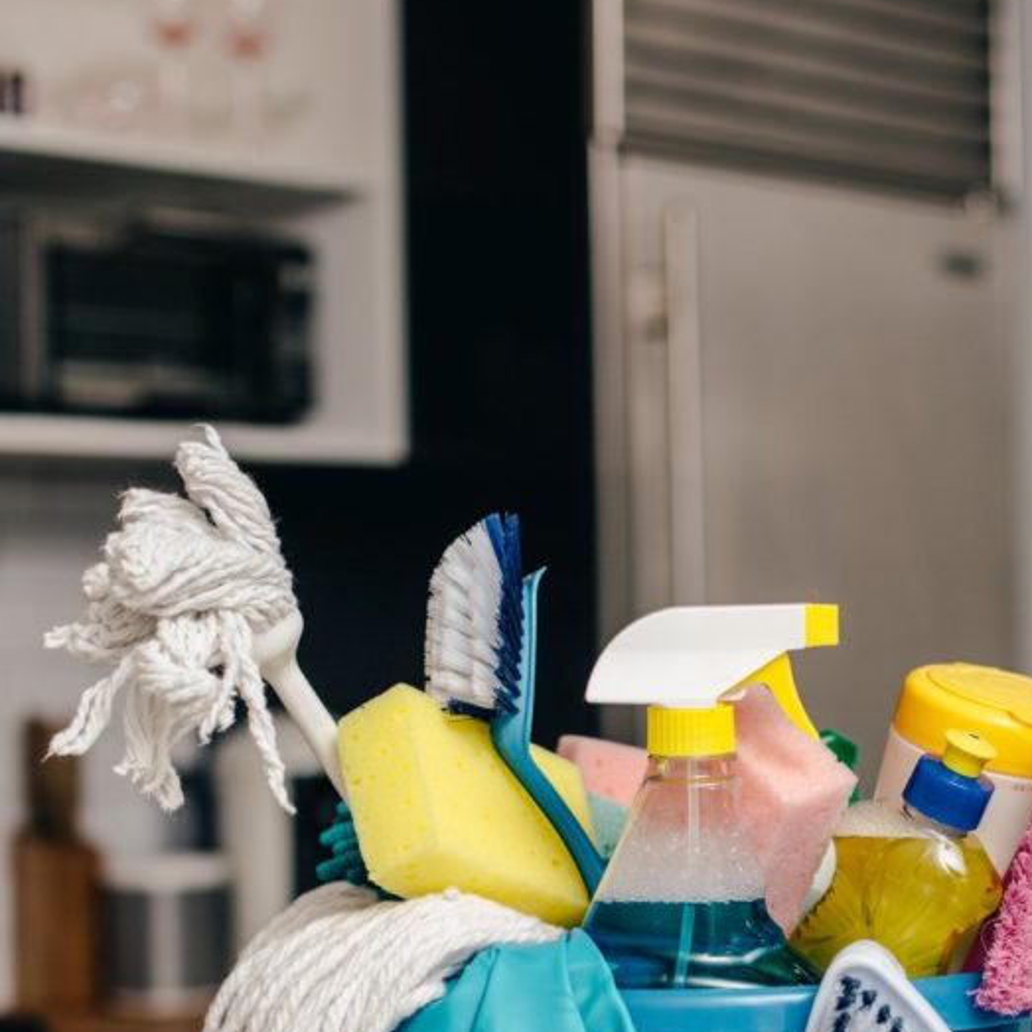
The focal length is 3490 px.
<question>What distance is the blue scrub brush at [498, 662] from the camera at? In centimetres, please.</question>
<answer>149</answer>
<question>Any idea how wide the blue scrub brush at [498, 662] is? In centimetres, please.</question>
<answer>5</answer>
